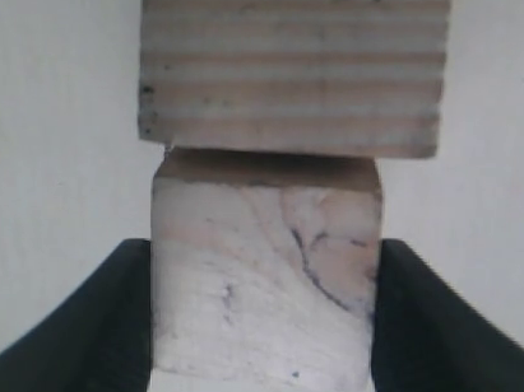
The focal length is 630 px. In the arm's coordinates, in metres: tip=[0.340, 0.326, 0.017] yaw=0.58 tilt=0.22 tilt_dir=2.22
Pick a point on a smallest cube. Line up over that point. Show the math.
Smallest cube: pixel (265, 289)
Spot straight below the gripper: (256, 279)
Gap right in the picture ≈ 0.001 m
Gap up in the picture ≈ 0.009 m
Picture right, in the arm's axes = (cos(yaw), sin(yaw)) = (cos(0.58), sin(0.58)) = (0.836, 0.548)
Picture up, in the arm's axes = (-sin(yaw), cos(yaw)) = (-0.548, 0.836)
Move = gap right × picture right + gap up × picture up = 0.001 × (0.836, 0.548) + 0.009 × (-0.548, 0.836) = (-0.004, 0.008) m
Target = tip + move = (0.340, 0.326) + (-0.004, 0.008) = (0.336, 0.334) m
Distance to move = √((-0.004)² + 0.008²) = 0.009 m
Lined up to begin with (within 0.02 m)? 0.009 < 0.02, so yes
